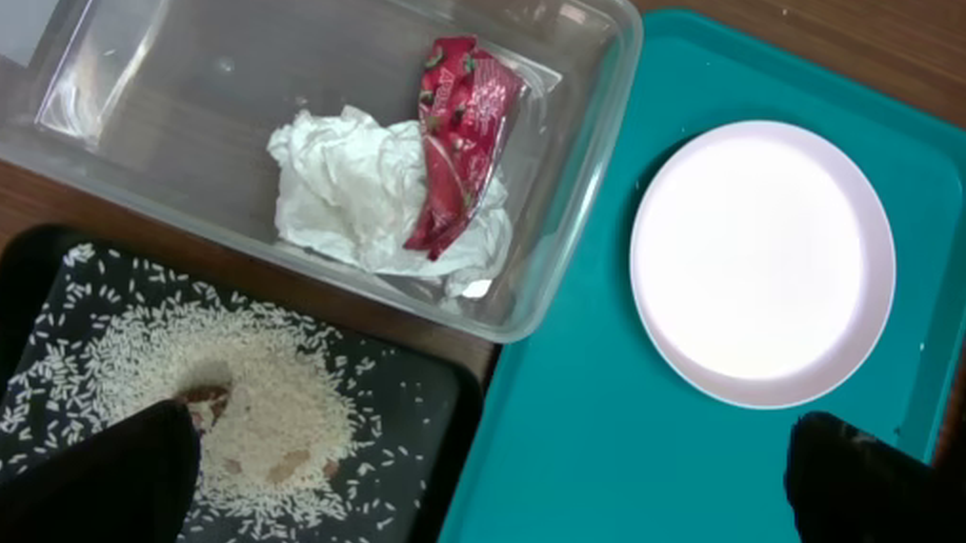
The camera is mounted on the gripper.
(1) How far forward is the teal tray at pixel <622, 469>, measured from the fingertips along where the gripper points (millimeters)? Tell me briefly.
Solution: 215 mm in the pointing direction.
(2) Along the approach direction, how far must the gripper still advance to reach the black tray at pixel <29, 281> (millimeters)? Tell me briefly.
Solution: Looks like 229 mm.
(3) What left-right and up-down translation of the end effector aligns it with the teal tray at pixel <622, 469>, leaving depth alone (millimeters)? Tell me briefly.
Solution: Move 82 mm to the right and 249 mm down.
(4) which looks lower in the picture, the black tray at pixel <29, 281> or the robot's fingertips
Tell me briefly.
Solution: The robot's fingertips are lower in the picture.
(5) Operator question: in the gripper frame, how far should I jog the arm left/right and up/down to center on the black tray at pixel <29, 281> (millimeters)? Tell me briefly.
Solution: You'd move 268 mm to the left and 116 mm down.
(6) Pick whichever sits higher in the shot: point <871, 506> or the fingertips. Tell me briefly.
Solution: The fingertips are higher in the shot.
